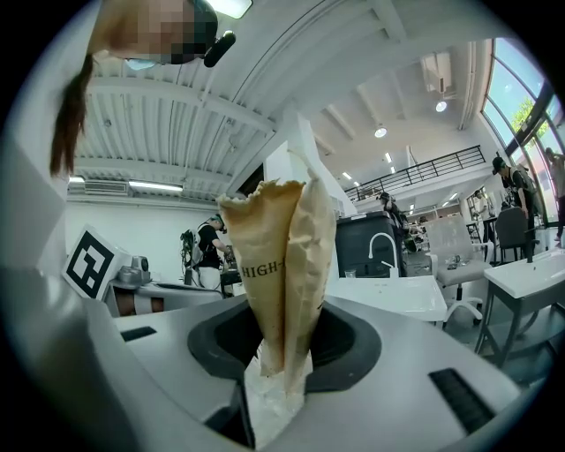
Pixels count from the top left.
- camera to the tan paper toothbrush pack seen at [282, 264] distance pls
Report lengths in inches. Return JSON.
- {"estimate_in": 2.8}
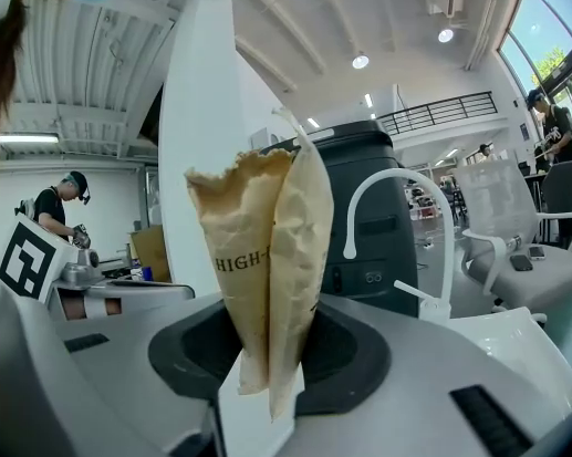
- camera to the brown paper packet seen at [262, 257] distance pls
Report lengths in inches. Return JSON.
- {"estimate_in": 2.8}
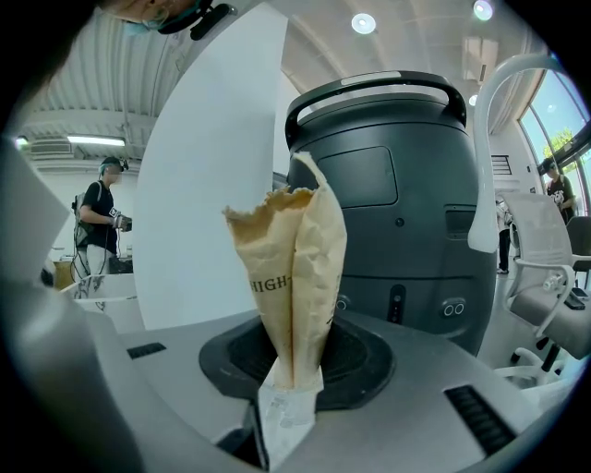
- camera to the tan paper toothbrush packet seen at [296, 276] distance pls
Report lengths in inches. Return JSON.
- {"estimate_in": 2.7}
